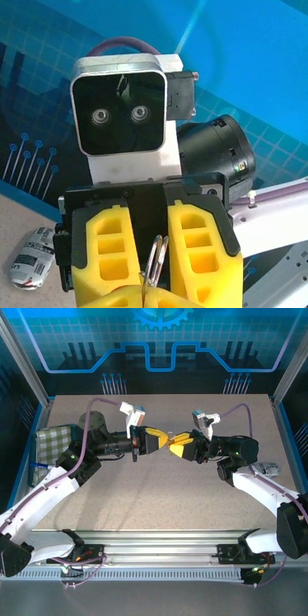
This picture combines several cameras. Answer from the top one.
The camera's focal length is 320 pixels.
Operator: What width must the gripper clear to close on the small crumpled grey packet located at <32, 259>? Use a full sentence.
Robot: A grasp on the small crumpled grey packet located at <32, 259> requires a jaw opening of about 6.1 cm.
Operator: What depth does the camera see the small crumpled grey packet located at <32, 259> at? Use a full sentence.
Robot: The camera sees the small crumpled grey packet located at <32, 259> at a depth of 57.1 cm.
